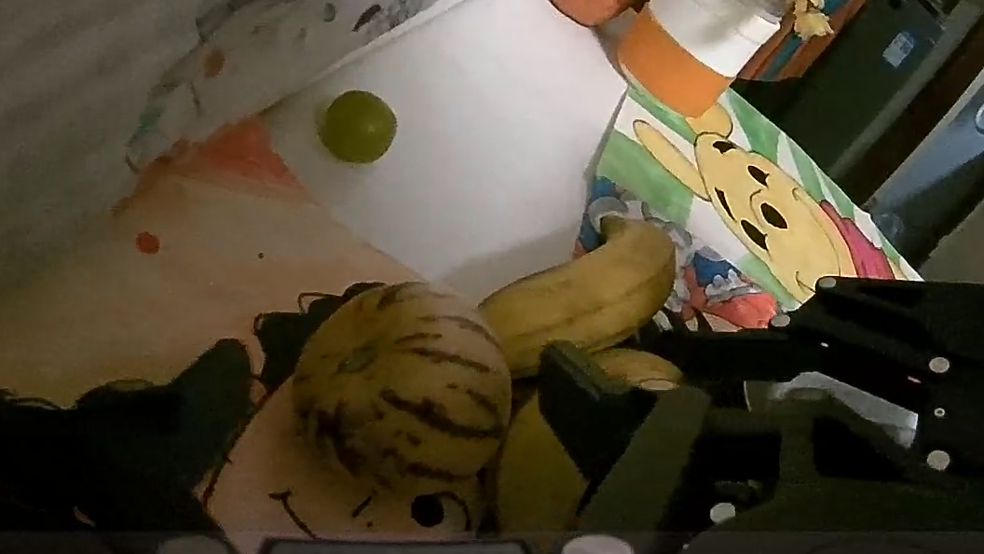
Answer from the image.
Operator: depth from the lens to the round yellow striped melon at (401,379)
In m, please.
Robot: The camera is 0.144 meters from the round yellow striped melon at (401,379).
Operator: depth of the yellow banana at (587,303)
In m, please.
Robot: The camera is 0.208 meters from the yellow banana at (587,303).
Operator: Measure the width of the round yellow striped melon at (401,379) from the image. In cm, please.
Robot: About 5.1 centimeters.
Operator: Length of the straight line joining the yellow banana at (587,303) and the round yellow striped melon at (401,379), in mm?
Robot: Roughly 87 millimeters in a straight line.
